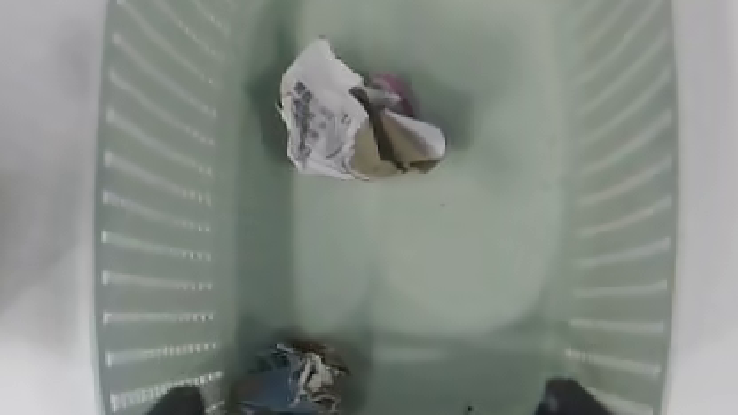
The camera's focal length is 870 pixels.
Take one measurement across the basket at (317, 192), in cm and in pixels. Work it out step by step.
Real size ≈ 15.9 cm
Edges: (96, 192), (675, 192)
Size in pixels = 675 − 96 = 579 px
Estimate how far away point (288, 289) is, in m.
0.322
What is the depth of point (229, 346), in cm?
31.6
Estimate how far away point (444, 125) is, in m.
0.327
